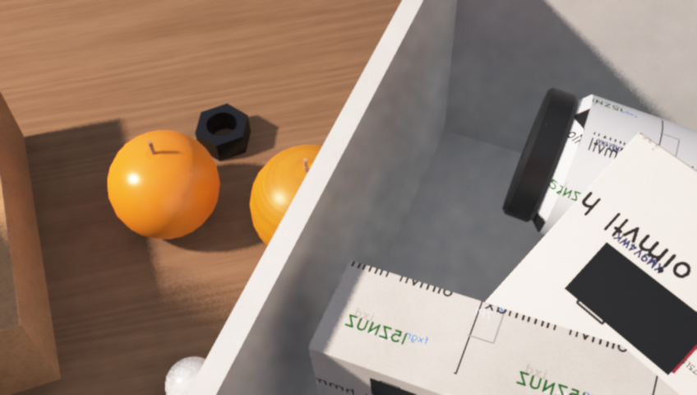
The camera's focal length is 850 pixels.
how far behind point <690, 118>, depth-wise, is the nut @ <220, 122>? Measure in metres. Around 0.10 m.
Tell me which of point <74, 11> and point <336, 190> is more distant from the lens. Point <74, 11>.
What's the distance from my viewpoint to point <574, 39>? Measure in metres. Around 0.47 m.
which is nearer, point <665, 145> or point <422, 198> Point <665, 145>.
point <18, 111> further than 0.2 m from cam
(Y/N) Y.
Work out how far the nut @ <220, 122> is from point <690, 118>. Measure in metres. Around 0.30 m.
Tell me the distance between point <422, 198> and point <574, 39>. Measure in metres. Around 0.14 m.
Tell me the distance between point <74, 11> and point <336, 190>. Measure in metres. Around 0.39 m.
